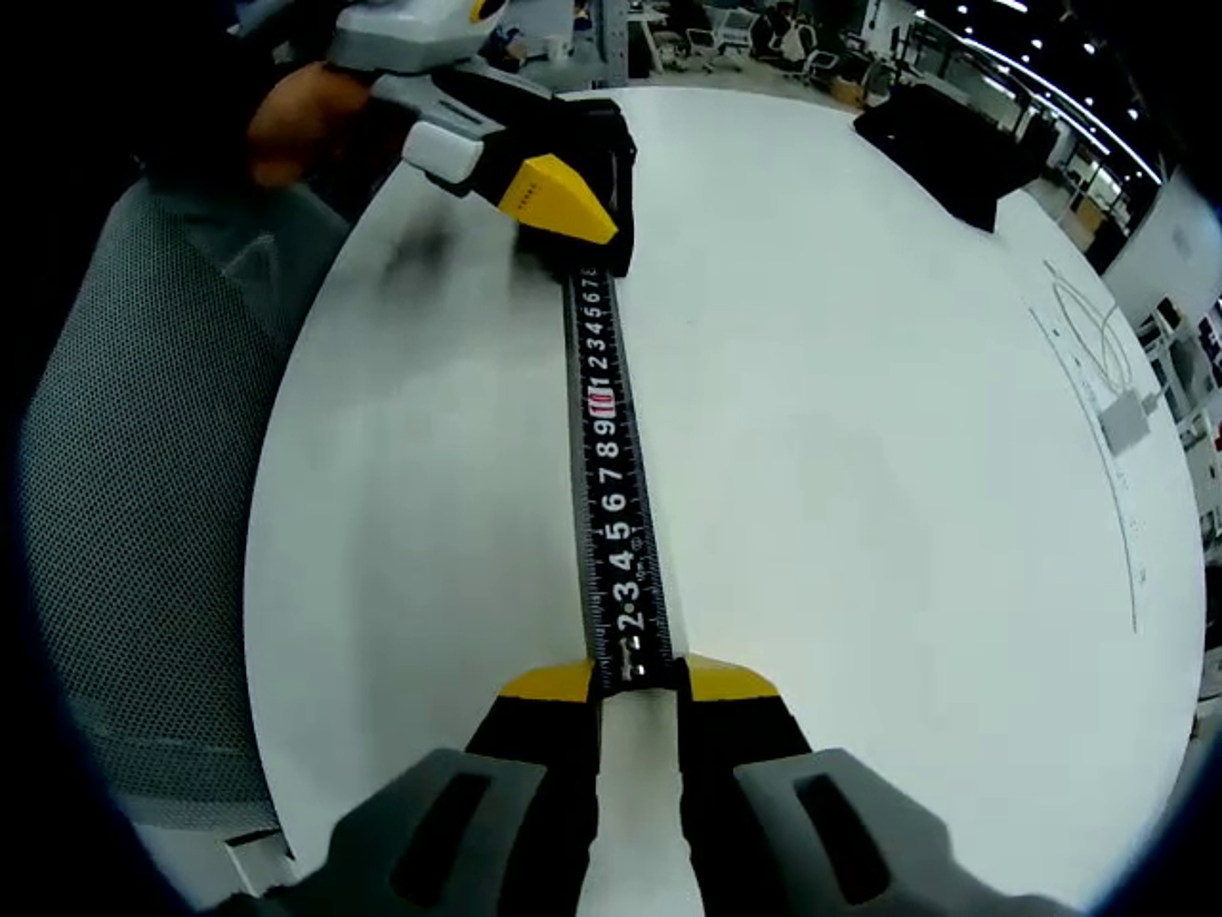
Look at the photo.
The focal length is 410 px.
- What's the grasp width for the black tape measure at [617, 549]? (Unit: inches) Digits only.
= 0.9
